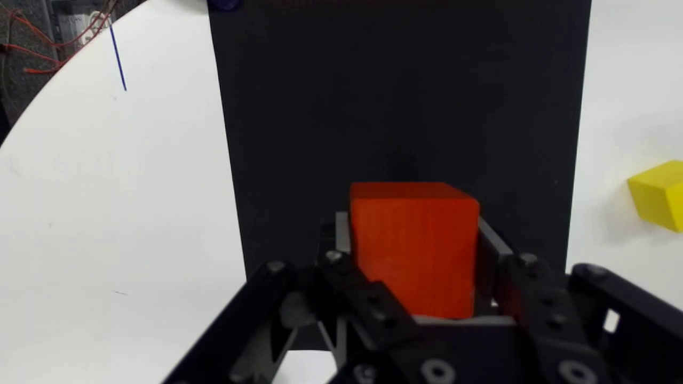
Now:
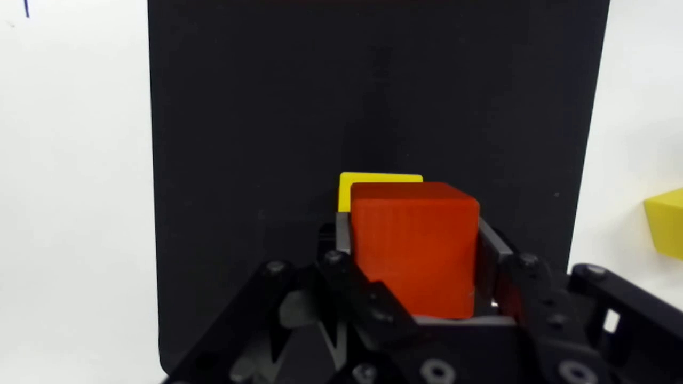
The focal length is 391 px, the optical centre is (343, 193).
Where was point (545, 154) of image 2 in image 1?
[544, 151]
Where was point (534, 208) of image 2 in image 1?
[538, 194]
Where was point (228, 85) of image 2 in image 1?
[286, 124]
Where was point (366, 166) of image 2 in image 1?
[401, 175]
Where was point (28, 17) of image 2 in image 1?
[125, 90]
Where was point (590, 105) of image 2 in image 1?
[578, 108]
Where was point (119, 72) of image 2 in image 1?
[200, 123]
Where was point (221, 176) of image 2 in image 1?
[288, 195]
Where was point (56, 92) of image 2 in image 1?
[153, 144]
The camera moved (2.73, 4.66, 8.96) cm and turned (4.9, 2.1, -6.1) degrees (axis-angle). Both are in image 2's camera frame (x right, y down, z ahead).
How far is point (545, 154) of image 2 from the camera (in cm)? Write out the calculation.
In image 1: (544, 151)
Lens distortion: small
Without the rotation = (544, 151) rotated by (-4.9, -2.1, 6.1) degrees = (527, 205)
Shift in y = 205 - 154 = 51 px
Pixels from centre = 205 - 193 = 12 px
Depth = (focal length · move down - pixels from centre · move ahead) / shift = (391 · 4.66 - 12 · 8.96) / 51 = (1822.06 - 107.52) / 51 = 1714.54 / 51 = 33.6 cm
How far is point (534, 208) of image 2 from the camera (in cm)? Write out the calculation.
In image 1: (538, 194)
Lens distortion: small
Without the rotation = (538, 194) rotated by (-4.9, -2.1, 6.1) degrees = (519, 247)
Shift in y = 247 - 208 = 39 px
Pixels from centre = 247 - 193 = 54 px
Depth = (focal length · move down - pixels from centre · move ahead) / shift = (391 · 4.66 - 54 · 8.96) / 39 = (1822.06 - 483.84) / 39 = 1338.22 / 39 = 34.3 cm
